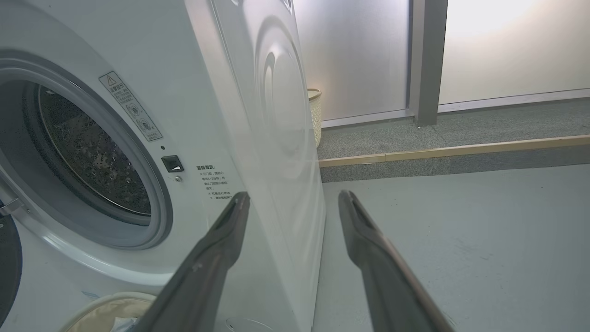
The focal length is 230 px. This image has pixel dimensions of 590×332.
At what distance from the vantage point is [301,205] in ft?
1.565

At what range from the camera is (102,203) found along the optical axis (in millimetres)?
470

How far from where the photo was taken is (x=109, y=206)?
1.555 feet

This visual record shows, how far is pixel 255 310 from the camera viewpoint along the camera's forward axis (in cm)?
40.0

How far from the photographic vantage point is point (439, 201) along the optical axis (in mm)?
792

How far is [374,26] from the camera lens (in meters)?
0.995

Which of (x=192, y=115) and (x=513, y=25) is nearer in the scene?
(x=192, y=115)

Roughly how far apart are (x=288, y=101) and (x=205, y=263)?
385 mm

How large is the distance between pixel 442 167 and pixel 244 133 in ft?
3.000

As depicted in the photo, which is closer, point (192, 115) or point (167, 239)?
point (192, 115)

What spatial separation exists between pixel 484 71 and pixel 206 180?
1315 millimetres

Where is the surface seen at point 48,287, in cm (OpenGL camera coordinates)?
(-57.1, -28.7, -50.3)

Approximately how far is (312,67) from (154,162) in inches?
39.40

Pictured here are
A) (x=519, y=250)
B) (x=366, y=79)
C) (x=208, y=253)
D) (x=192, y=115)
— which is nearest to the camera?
(x=208, y=253)

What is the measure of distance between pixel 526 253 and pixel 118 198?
1010 millimetres

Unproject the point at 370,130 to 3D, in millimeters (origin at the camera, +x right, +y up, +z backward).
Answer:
(391, 174, -1127)

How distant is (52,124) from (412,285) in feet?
2.046

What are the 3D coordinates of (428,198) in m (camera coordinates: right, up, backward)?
(0.498, -0.119, -0.818)

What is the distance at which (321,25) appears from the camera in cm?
102.1

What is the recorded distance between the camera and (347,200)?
99 millimetres

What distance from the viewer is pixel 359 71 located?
109.7 centimetres

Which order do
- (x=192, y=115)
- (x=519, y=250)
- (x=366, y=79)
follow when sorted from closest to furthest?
1. (x=192, y=115)
2. (x=519, y=250)
3. (x=366, y=79)

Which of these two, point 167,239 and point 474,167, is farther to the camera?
point 474,167
